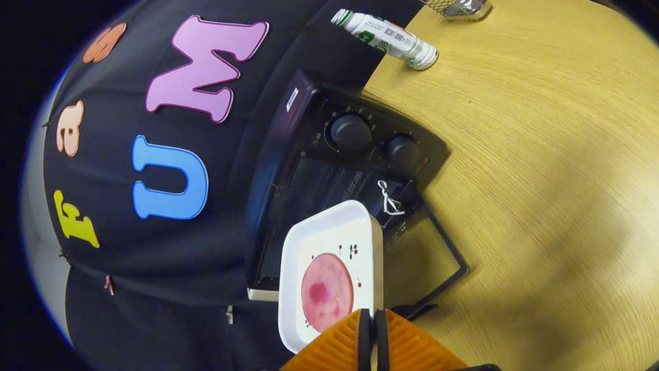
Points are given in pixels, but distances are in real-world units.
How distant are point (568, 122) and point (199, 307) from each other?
1.27 m

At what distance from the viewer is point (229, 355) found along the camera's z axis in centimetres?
70.2

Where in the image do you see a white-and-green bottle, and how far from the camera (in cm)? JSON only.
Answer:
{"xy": [384, 37], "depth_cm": 30.9}

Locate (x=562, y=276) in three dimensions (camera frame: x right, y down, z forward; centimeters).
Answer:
(19.5, 8.4, 11.7)

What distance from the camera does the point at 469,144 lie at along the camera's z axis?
0.25m

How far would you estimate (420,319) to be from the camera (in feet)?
0.80

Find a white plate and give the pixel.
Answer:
(330, 234)

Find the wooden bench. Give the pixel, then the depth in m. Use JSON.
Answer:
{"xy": [561, 181], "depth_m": 0.143}

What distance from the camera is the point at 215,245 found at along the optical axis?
2.821 feet

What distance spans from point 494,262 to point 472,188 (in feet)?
0.32

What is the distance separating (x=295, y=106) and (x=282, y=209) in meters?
0.13

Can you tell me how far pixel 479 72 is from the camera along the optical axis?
25.6 cm

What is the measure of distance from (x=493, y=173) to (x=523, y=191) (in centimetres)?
4.3

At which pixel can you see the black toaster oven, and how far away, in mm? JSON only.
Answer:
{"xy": [348, 159], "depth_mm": 242}

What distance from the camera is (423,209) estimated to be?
0.28 m

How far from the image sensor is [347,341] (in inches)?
3.80

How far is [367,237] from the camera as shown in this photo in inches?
6.60

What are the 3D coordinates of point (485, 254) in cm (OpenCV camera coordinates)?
(15.8, 7.9, 19.9)

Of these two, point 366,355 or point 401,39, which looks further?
point 401,39

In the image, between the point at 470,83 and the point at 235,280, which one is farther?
the point at 235,280

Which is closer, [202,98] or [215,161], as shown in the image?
[202,98]
